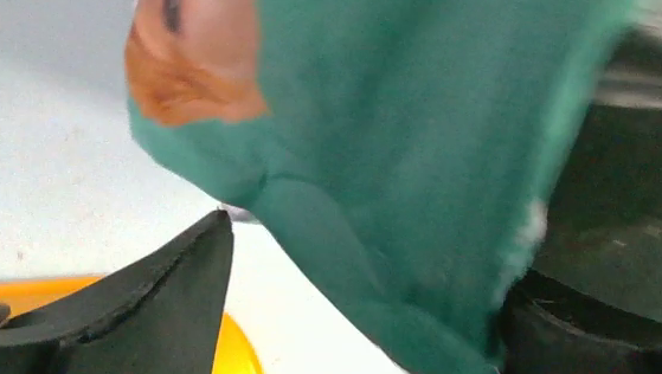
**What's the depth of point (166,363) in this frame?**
9.7 cm

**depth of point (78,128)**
40.1 cm

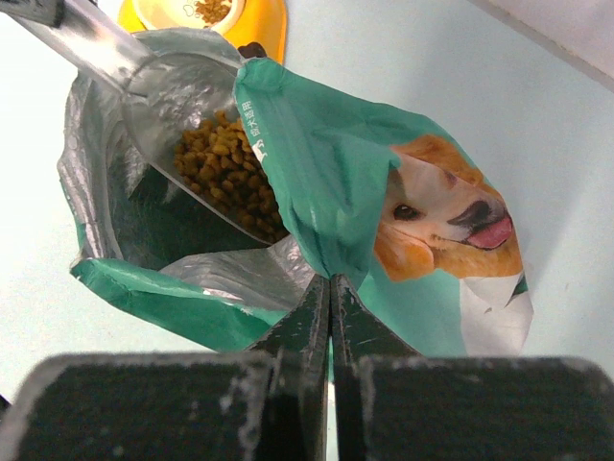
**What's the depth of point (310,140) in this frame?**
16.4 cm

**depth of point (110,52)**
17.7 cm

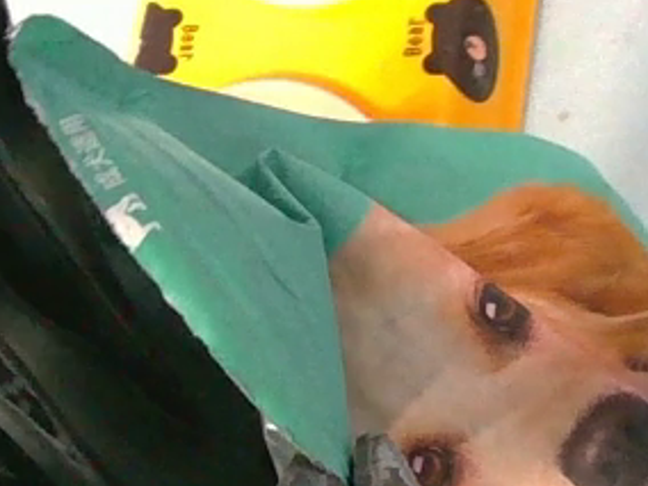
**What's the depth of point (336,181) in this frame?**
17.9 cm

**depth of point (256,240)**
15.3 cm

